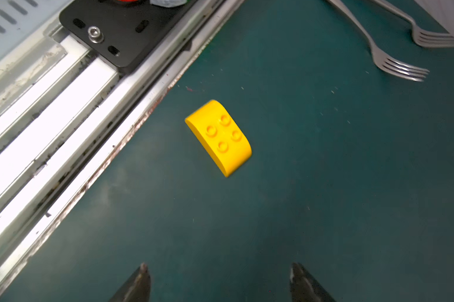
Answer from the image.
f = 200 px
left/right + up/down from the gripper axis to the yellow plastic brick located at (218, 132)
Right by 0.2 centimetres / up by 3.1 centimetres.
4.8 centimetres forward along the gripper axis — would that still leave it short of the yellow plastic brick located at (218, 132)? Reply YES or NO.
YES.
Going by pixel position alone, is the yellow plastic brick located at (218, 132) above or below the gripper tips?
Above.
